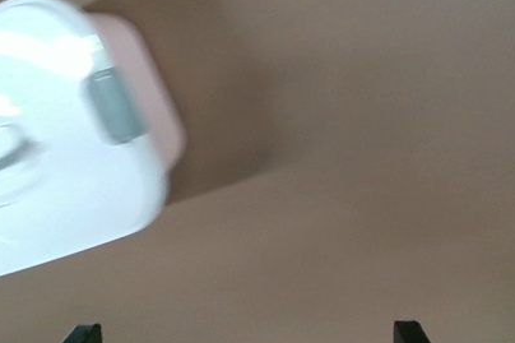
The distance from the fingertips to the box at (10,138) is 16.1 inches.
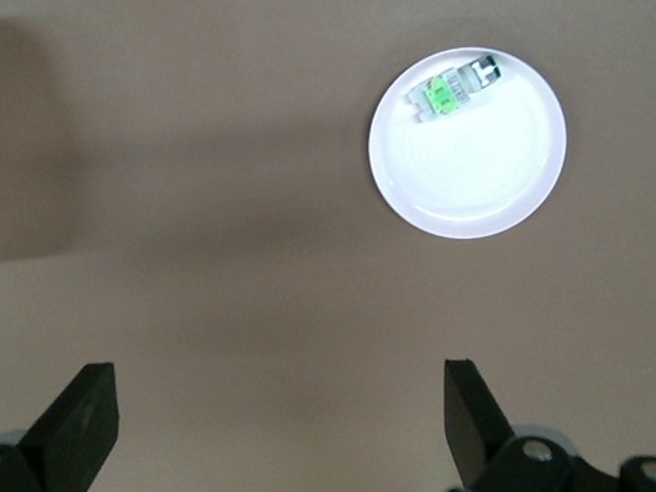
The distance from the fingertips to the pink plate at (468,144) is 16.5 inches.
